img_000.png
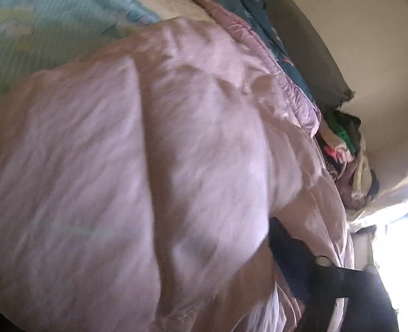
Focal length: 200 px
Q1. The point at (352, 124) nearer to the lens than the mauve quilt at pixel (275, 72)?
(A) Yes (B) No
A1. B

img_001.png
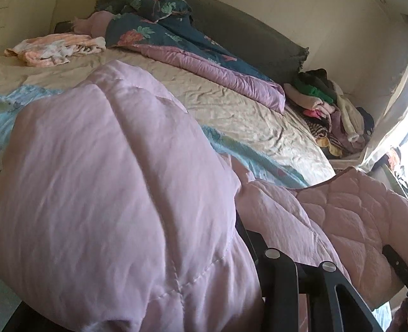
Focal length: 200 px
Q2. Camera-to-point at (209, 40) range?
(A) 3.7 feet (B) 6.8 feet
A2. A

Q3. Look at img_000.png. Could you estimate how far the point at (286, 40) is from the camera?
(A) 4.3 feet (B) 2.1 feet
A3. A

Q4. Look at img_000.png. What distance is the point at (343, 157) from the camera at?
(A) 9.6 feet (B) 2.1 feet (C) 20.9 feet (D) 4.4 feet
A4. D

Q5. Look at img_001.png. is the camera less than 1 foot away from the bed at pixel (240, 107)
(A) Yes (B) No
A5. B

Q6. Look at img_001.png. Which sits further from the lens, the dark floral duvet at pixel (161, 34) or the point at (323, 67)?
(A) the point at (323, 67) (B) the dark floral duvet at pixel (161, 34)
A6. A

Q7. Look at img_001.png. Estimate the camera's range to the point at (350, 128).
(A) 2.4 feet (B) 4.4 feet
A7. B

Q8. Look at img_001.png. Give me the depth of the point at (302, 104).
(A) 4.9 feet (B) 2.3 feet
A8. A

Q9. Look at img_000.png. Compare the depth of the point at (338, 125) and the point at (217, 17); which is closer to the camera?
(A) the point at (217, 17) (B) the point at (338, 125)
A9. A

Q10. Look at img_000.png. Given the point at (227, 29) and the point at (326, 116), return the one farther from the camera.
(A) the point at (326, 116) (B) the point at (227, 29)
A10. A

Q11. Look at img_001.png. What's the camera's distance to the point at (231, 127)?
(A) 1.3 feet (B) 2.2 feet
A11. B

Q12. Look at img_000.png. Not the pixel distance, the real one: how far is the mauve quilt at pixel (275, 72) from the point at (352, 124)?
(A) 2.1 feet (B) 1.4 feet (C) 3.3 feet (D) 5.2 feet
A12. C

